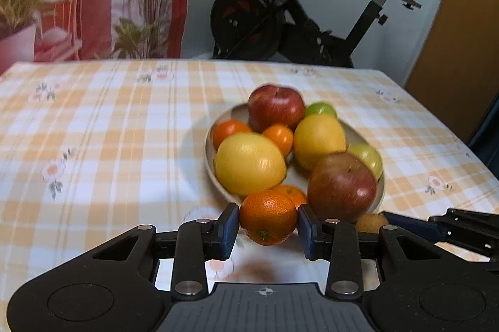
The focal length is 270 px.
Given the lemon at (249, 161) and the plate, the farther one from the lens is the plate.
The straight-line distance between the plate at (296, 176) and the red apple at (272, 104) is 7.9 centimetres.
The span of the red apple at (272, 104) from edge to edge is 6.0 centimetres.
